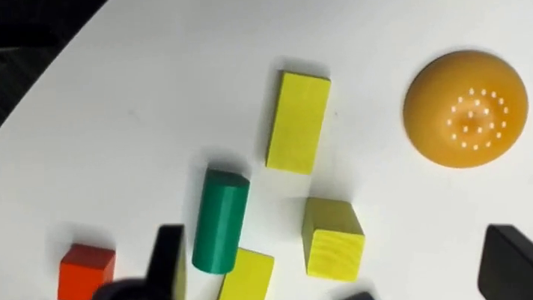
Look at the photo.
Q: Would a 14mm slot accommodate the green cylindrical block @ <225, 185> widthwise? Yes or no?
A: No
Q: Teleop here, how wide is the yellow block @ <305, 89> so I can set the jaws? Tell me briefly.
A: Something like 28mm.
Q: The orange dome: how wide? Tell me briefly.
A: About 70mm across.
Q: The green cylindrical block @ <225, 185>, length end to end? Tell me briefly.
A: My estimate is 63mm.
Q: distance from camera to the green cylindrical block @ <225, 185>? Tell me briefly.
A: About 325mm from the camera.
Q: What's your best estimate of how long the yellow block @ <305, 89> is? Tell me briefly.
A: Around 57mm, longest side.
